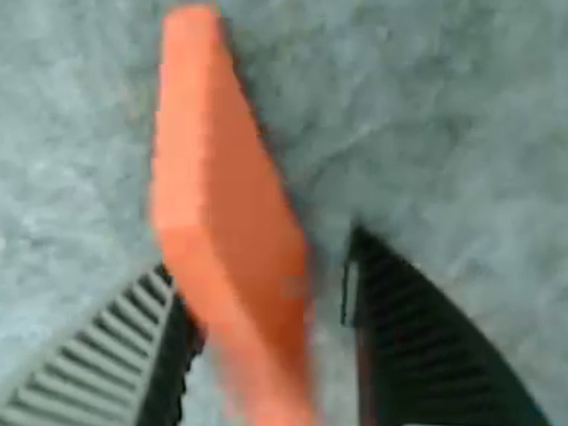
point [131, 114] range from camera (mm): 108
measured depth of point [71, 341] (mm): 95
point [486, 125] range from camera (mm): 112
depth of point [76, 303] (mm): 124
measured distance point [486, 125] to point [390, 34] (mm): 24
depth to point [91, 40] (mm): 102
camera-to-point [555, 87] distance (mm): 110
